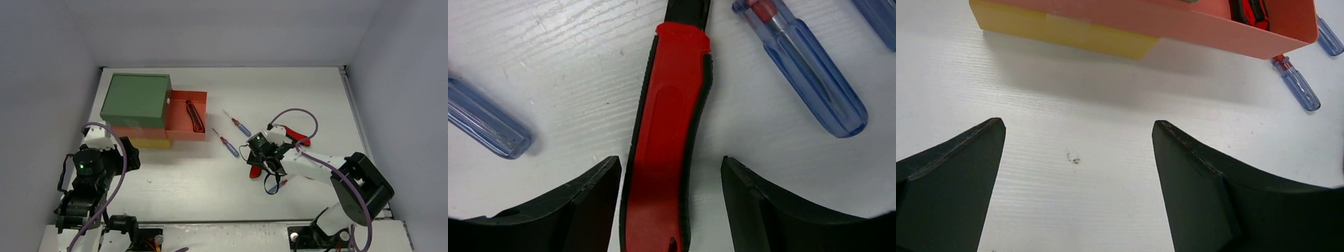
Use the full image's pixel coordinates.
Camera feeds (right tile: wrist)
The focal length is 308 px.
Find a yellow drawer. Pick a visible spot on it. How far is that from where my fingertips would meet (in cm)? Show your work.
Where the fingertips would meet: pixel (1078, 125), depth ≈ 14.9 cm
Yellow drawer: pixel (1062, 31), depth ≈ 33.4 cm
Forward = object depth − fingertip depth = 33.4 − 14.9 = 18.5 cm
Right of the fingertips ≈ -2.5 cm
Down from the fingertips ≈ -8.2 cm
Total distance = √(forward² + right² + down²) = √(18.5² + (-2.5)² + (-8.2)²) = 20.4 cm
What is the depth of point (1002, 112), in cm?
34.6
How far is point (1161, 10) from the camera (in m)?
0.261
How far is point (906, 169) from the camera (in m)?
0.083
